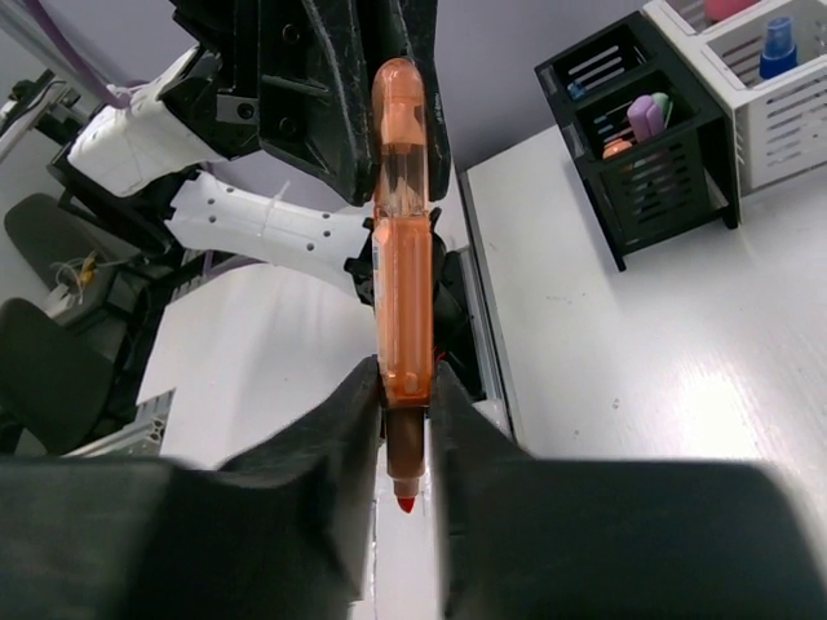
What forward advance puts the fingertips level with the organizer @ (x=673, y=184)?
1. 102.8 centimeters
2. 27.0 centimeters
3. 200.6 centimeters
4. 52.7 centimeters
2
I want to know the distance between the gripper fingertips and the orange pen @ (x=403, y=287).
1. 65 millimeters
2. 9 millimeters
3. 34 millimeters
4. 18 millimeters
3
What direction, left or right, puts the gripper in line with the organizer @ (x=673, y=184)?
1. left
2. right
2
